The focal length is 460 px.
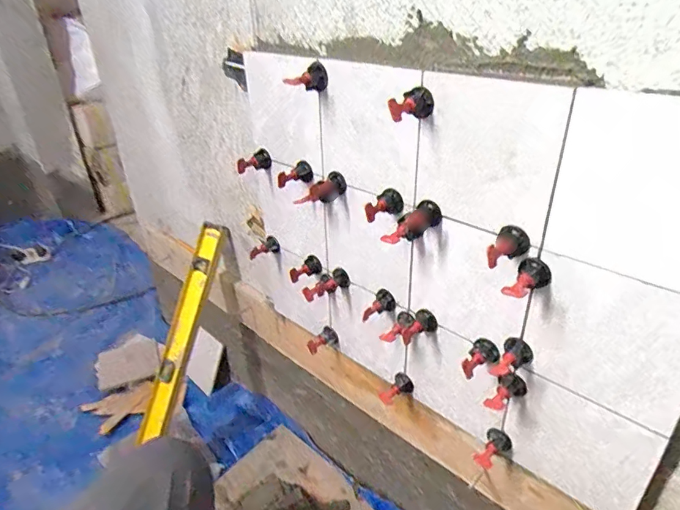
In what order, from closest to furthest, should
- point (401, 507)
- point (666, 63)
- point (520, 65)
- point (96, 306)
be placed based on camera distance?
point (666, 63) → point (520, 65) → point (401, 507) → point (96, 306)

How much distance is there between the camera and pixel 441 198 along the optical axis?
505 millimetres

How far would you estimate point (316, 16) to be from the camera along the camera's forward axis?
0.556 meters

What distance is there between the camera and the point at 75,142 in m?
2.030

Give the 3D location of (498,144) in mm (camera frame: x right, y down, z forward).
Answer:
(149, -104, 435)

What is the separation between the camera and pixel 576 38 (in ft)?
1.231

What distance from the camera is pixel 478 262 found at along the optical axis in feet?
1.665

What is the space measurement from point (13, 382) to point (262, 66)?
46.46 inches

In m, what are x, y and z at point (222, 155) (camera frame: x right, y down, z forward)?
(-0.214, -0.181, 0.844)

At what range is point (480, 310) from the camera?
0.530 meters

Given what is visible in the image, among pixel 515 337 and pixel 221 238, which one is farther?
pixel 221 238

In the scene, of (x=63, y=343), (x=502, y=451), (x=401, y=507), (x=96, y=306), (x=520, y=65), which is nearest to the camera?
(x=520, y=65)

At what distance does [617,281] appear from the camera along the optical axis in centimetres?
41.1

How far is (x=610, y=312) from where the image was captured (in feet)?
1.392

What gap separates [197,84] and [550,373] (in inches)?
27.97

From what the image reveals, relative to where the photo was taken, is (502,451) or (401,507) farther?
(401,507)

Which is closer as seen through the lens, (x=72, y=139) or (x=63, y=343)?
(x=63, y=343)

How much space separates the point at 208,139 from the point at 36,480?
85.2 centimetres

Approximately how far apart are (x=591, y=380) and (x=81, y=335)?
143.2cm

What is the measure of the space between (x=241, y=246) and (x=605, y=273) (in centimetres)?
66.2

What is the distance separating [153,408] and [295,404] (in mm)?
306

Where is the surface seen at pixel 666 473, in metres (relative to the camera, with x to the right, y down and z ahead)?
(0.328, 0.220, 0.467)

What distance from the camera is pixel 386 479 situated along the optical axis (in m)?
0.862
